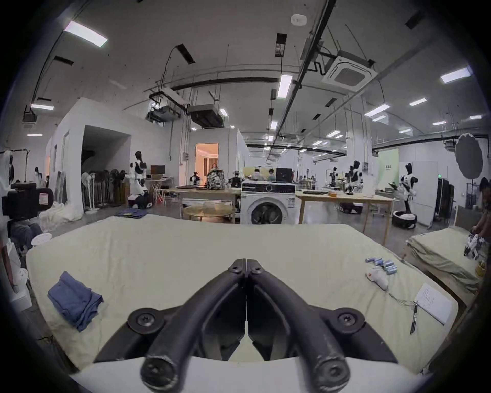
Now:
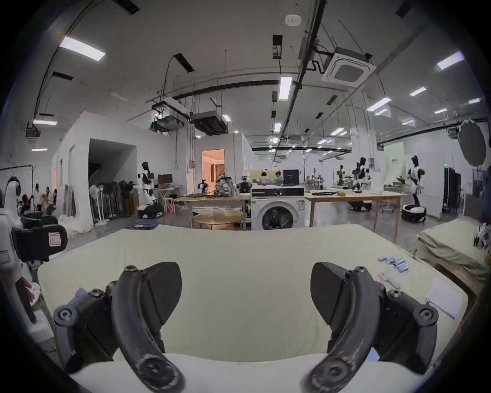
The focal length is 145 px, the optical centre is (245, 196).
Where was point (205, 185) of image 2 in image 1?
[197, 178]
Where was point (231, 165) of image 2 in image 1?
[225, 160]
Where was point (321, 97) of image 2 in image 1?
[320, 98]
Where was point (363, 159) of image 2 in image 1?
[357, 162]
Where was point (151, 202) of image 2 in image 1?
[142, 193]
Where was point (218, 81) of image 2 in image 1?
[218, 75]
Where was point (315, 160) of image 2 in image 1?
[309, 160]
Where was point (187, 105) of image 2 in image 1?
[185, 96]
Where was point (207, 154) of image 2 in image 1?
[201, 147]
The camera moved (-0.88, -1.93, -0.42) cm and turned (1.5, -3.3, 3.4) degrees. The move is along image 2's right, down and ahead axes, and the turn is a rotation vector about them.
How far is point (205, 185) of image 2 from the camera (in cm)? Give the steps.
Same point in image 1: (197, 178)
Lens distortion: small
With the camera's turn undone = (197, 178) rotated by (-1.5, 3.3, -3.4) degrees = (205, 185)
Shift in x = 205 − 205 = 0 px, too small to triangulate
Depth by eye ≈ 390.7 cm
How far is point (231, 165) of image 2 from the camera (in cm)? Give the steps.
Same point in image 1: (225, 160)
Lens distortion: small
With the camera's turn undone = (225, 160) rotated by (-1.5, 3.3, -3.4) degrees = (232, 165)
Shift in x = 232 − 231 = 1 px, too small to triangulate
Depth by eye ≈ 655.6 cm
